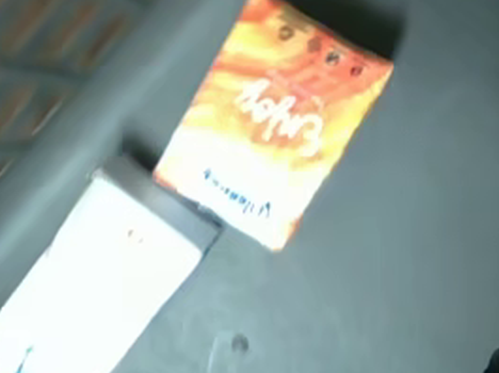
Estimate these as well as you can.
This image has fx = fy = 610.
If a grasp were aimed at the exact centre of this view, on which side of the gripper would the white Panadol box at (130, 245) be, left or right? Left.
If you stood in front of the camera, facing it, which way, left or right, would you turn your head to look straight at the white Panadol box at (130, 245)? Right.
